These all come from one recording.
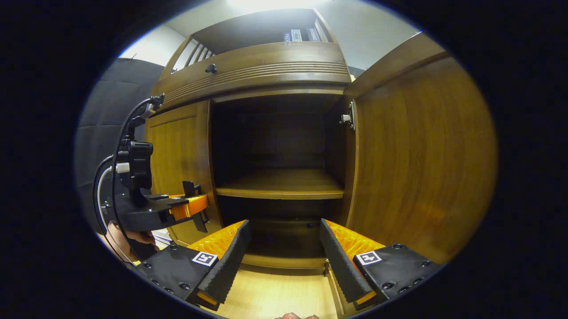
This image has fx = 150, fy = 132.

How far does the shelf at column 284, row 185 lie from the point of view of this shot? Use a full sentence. The z-distance from the camera to the shelf at column 284, row 185 is 317 millimeters.
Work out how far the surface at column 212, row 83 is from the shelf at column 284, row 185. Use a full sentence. The segment joining the surface at column 212, row 83 and the shelf at column 284, row 185 has a length of 305 millimeters.
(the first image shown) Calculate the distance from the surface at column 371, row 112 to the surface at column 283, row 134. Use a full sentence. The estimated distance from the surface at column 283, row 134 to the surface at column 371, row 112 is 432 millimeters.
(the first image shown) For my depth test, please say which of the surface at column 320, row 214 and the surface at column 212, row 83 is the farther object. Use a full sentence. Of the surface at column 320, row 214 and the surface at column 212, row 83, the more remote from the camera is the surface at column 320, row 214.
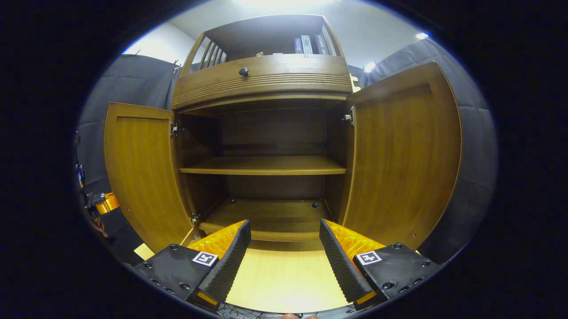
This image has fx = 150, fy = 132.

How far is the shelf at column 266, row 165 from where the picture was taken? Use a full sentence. The depth of the shelf at column 266, row 165 is 447 millimeters.
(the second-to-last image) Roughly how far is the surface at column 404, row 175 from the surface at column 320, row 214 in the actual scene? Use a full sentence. The 3D distance between the surface at column 404, row 175 and the surface at column 320, row 214 comes to 570 millimeters.
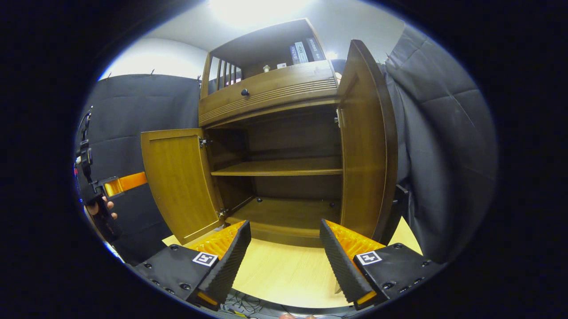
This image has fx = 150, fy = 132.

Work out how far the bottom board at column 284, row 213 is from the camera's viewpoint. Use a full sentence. Relative to the camera, the bottom board at column 284, row 213 sits at a depth of 672 millimeters.
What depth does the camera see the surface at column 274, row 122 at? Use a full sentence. The camera's distance to the surface at column 274, row 122 comes out to 749 millimeters.
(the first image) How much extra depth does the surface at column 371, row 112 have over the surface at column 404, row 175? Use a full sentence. Compared with the surface at column 404, row 175, the surface at column 371, row 112 is farther from the lens by 54 millimeters.
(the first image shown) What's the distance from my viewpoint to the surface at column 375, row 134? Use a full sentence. Looking through the camera, the surface at column 375, row 134 is about 154 millimeters away.
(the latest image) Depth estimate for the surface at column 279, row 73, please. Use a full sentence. The distance between the lens and the surface at column 279, row 73 is 360 millimeters.
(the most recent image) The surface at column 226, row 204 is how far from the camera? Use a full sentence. The surface at column 226, row 204 has a depth from the camera of 661 millimeters.
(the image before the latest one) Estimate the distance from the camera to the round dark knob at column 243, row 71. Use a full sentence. The depth at the round dark knob at column 243, row 71 is 285 millimeters.
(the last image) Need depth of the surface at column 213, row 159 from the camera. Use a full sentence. The estimated depth of the surface at column 213, row 159 from the camera is 602 millimeters.
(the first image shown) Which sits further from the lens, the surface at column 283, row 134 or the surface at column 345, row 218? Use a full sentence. Looking at the surface at column 345, row 218 and the surface at column 283, row 134, the one further back is the surface at column 283, row 134.
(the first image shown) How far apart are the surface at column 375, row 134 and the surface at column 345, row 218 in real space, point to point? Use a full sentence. The estimated distance from the surface at column 345, row 218 to the surface at column 375, row 134 is 184 millimeters.
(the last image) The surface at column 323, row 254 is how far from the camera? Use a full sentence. The estimated depth of the surface at column 323, row 254 from the camera is 444 millimeters.
